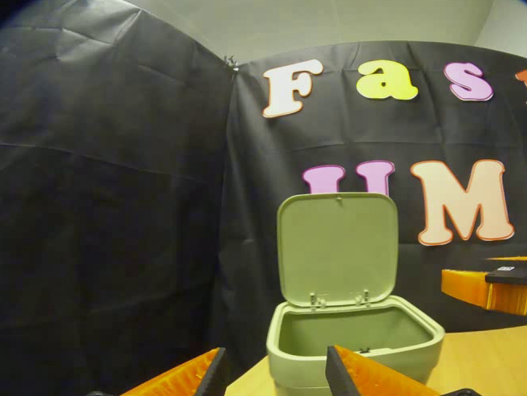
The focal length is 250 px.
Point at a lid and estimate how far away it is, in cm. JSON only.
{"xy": [338, 226], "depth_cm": 37.5}
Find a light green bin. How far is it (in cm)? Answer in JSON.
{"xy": [341, 309], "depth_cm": 38.8}
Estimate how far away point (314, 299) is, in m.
0.399
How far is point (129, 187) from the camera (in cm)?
52.3
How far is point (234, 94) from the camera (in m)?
0.949
